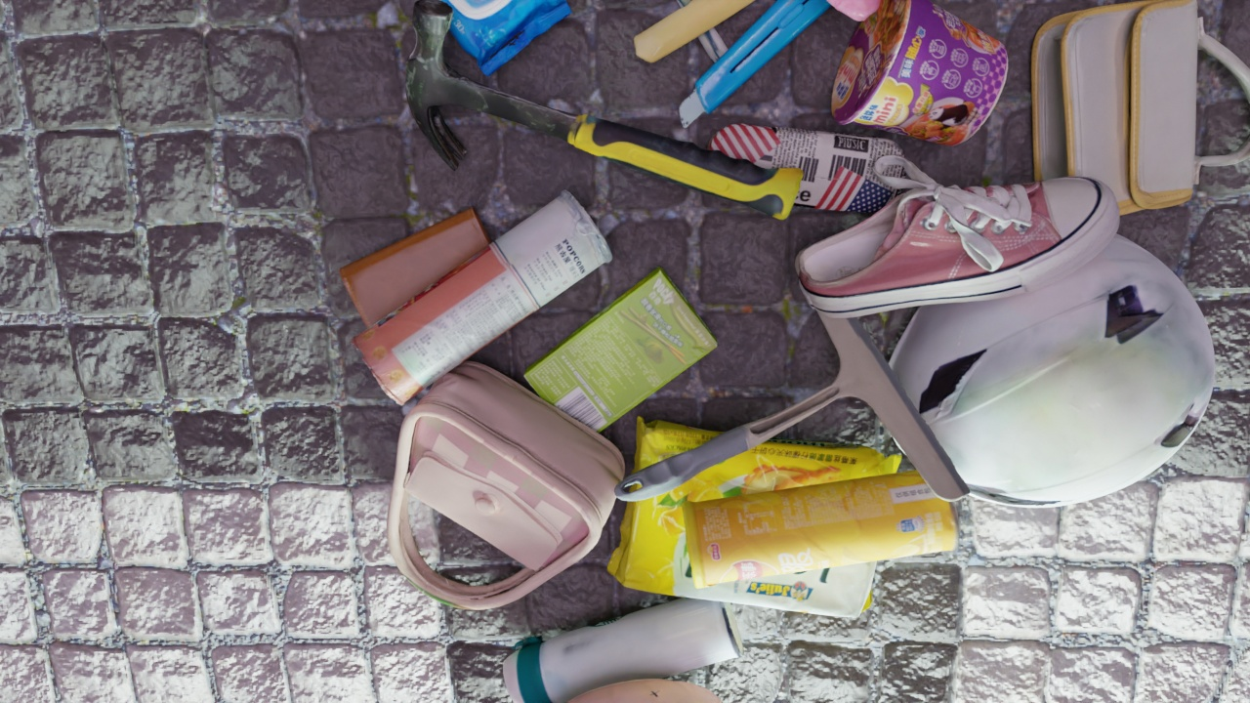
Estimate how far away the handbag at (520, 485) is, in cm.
81.0
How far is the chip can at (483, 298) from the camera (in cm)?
74.1
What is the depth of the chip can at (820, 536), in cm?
73.3
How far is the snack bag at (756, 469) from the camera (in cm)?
80.5
